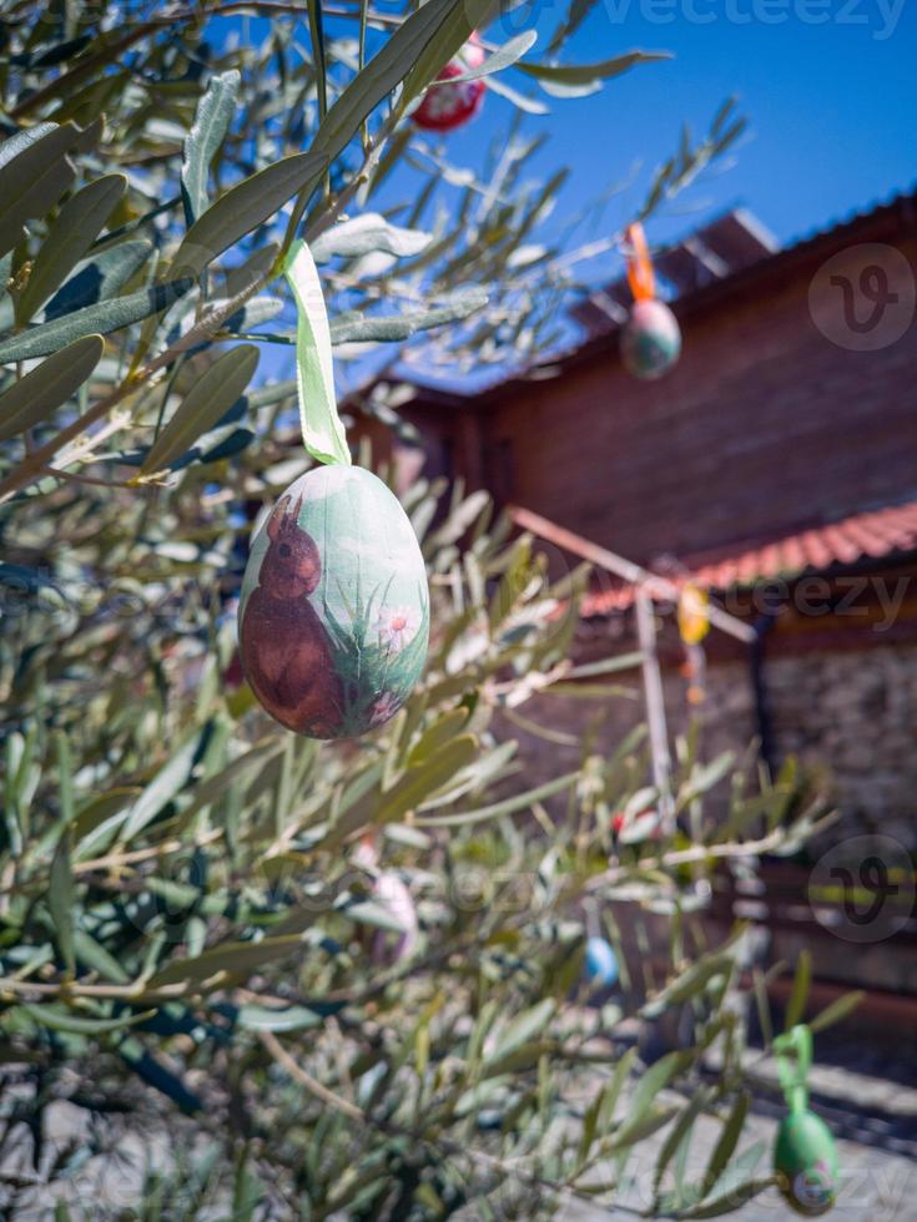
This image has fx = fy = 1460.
(1) I need the length of the blurred green egg located at <806, 1162>. Answer in metres. Digits only.
Solution: 0.054
(2) Say the depth of the blurred green egg located at <806, 1162>. Answer in metres. Digits only.
Solution: 0.740
